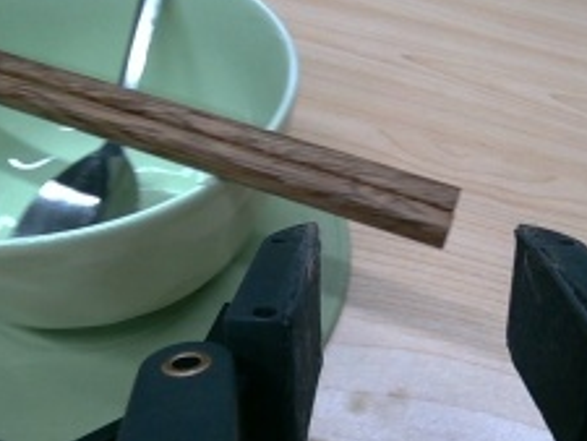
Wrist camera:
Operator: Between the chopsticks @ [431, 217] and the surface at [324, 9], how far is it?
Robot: Roughly 9.8 inches.
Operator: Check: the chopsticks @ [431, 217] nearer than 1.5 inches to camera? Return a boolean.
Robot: False
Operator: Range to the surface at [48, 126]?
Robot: Roughly 8.2 inches.
